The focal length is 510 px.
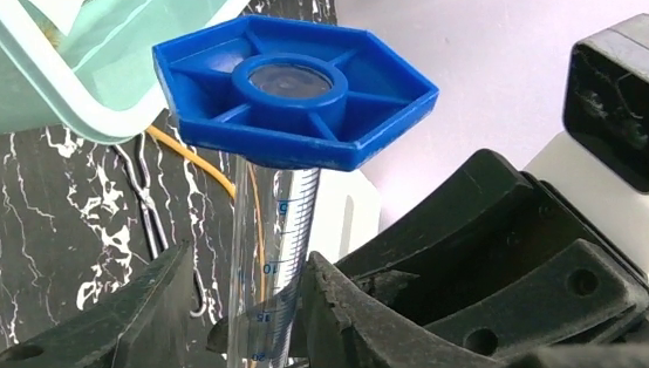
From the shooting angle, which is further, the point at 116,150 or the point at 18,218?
the point at 116,150

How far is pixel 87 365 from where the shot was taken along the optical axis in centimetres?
5.8

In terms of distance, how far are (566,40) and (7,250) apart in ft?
2.315

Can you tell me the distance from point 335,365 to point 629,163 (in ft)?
0.434

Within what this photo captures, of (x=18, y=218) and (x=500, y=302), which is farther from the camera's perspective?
(x=18, y=218)

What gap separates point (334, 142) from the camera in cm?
8.8

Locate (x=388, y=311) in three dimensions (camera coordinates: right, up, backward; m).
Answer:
(0.011, -0.024, -0.096)

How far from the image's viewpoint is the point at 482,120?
2.530ft

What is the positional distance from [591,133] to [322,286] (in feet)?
0.399

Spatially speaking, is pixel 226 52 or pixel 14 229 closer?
pixel 226 52

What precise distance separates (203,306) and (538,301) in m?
0.356

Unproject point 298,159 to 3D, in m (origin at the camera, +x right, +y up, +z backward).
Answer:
(-0.005, 0.004, -0.090)

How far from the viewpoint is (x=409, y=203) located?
82.7 centimetres

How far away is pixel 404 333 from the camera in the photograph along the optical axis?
0.281ft

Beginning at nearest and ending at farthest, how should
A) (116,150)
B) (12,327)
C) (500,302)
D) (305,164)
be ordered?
(305,164), (500,302), (12,327), (116,150)

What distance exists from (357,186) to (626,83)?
613 millimetres

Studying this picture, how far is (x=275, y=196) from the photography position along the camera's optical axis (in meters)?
0.112

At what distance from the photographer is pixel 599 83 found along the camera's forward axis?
171 millimetres

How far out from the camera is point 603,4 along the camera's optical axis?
698mm

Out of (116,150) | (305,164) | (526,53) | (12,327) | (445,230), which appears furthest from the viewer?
(526,53)

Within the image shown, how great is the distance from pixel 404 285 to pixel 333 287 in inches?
3.36

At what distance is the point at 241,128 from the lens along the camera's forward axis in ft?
0.286

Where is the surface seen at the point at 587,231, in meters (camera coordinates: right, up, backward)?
(0.082, -0.015, -0.172)
